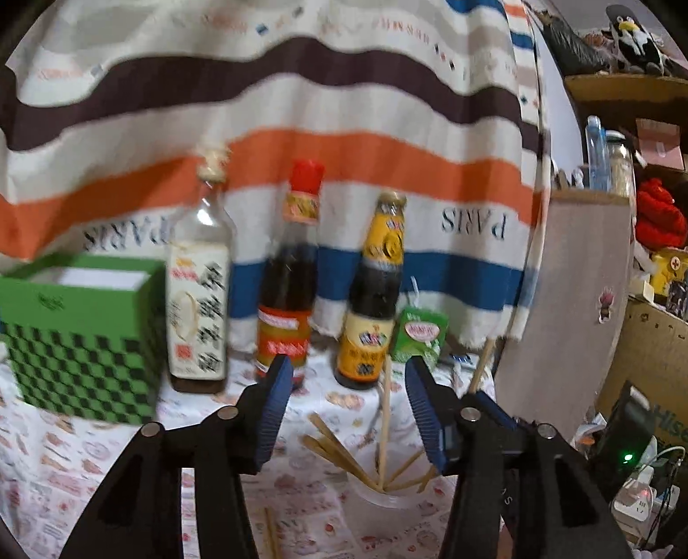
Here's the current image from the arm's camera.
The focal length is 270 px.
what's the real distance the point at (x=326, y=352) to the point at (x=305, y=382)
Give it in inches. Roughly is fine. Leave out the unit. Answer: 3
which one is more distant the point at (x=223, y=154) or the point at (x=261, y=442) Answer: point at (x=223, y=154)
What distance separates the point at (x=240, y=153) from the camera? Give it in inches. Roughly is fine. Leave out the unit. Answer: 10
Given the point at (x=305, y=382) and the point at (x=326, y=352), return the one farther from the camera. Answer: point at (x=326, y=352)
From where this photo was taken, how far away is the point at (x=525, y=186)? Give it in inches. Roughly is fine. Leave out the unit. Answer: 14
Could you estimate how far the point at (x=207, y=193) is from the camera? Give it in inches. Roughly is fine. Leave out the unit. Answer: 9
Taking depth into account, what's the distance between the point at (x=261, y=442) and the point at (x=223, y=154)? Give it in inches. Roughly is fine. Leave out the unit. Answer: 10
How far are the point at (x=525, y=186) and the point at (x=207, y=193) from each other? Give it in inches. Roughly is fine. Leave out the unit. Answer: 18
